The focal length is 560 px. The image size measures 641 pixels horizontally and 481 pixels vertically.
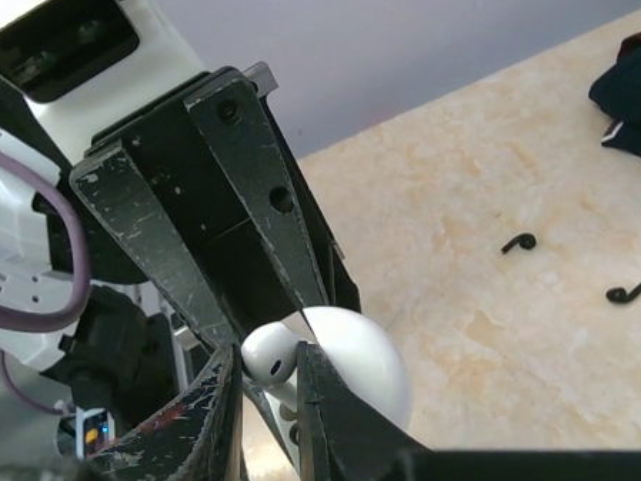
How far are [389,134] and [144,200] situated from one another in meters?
0.56

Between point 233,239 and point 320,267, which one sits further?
point 233,239

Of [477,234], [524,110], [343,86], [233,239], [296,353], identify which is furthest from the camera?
[343,86]

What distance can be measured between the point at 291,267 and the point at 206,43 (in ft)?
1.78

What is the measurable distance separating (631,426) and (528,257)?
175 mm

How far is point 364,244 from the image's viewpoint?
60.8 cm

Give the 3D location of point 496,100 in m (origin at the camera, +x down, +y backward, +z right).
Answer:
(-0.167, -0.694, 0.210)

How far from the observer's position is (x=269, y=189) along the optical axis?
7.22 inches

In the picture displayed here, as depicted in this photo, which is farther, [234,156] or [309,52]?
[309,52]

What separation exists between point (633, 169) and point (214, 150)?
524 mm

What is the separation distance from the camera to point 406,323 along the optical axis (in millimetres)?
533

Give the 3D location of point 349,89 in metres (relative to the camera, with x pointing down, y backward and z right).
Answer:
(-0.197, -0.748, 0.037)

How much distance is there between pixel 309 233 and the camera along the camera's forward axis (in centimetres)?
18.8

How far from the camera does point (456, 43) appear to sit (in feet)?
2.46

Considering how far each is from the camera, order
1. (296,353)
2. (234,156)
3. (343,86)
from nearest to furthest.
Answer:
1. (296,353)
2. (234,156)
3. (343,86)

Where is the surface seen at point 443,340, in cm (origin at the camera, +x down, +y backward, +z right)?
(9.1, -51.0, 11.1)

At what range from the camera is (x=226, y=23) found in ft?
2.12

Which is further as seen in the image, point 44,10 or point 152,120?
point 152,120

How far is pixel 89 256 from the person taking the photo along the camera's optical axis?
30.2 centimetres

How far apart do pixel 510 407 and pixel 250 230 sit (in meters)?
0.34

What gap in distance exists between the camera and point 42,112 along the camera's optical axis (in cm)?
18.6

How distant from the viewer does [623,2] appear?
78.0cm

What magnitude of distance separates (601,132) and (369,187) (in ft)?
0.83
